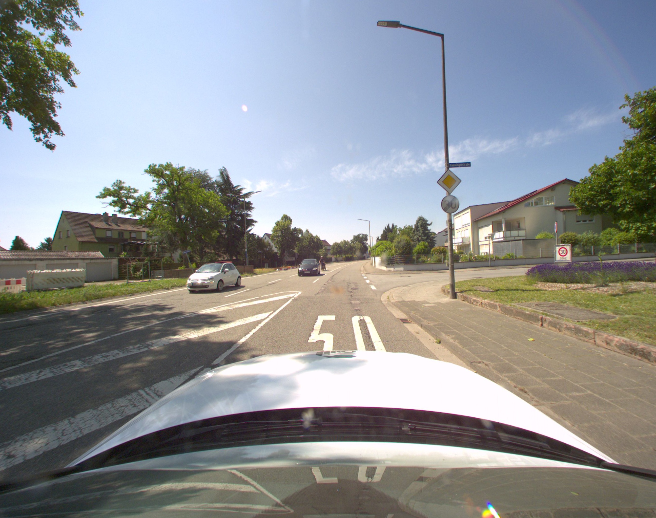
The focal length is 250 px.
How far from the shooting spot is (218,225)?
32099mm

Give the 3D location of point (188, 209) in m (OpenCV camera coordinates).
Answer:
(-16.59, -5.50, 28.30)

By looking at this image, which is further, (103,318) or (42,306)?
(42,306)

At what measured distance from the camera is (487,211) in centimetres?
4072

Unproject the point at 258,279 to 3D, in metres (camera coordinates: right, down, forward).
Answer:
(-6.13, 1.77, 20.15)

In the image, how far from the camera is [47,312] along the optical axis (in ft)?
26.9

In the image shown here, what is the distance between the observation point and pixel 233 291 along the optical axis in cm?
1243

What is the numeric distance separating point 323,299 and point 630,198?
12.2 m

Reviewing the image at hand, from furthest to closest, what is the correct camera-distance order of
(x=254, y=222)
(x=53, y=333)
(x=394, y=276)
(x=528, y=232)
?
1. (x=254, y=222)
2. (x=528, y=232)
3. (x=394, y=276)
4. (x=53, y=333)

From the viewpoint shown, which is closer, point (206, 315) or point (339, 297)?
point (206, 315)

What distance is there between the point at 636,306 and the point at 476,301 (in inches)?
110

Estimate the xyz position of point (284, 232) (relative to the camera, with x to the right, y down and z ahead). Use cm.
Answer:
(-980, -513, 4994)

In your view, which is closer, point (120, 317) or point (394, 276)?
point (120, 317)

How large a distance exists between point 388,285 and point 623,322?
954cm

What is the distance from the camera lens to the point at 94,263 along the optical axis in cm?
2816

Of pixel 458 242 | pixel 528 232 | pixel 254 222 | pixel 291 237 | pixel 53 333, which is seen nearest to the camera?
pixel 53 333

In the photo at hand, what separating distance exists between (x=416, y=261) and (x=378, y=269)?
6071mm

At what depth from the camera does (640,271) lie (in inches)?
285

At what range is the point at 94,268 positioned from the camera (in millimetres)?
28307

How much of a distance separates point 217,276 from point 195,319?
6.87 meters

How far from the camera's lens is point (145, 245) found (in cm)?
4216

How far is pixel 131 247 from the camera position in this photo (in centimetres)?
4411

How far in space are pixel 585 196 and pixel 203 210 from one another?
32.4m
